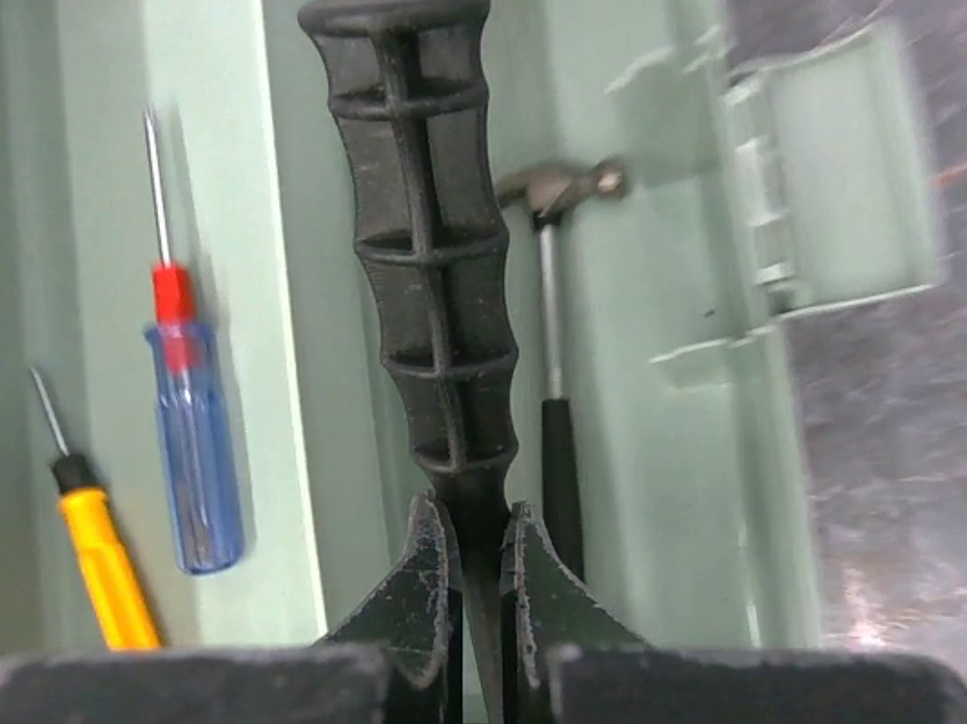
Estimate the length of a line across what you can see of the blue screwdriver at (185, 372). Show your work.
Physical size ≈ 19.4 cm
Endpoints: (148, 109), (214, 573)
Size in pixels = sqrt((214 - 148)^2 + (573 - 109)^2) = 469 px
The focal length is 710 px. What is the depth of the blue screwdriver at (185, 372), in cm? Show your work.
Depth = focal length * physical size / size in pixels = 710 * 19.4 / 469 = 29.4 cm
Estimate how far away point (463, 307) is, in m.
0.110
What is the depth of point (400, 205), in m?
0.100
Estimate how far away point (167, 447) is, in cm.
26.9
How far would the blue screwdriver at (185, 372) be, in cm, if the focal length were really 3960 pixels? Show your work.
Depth = focal length * physical size / size in pixels = 3960 * 19.4 / 469 = 163.8 cm
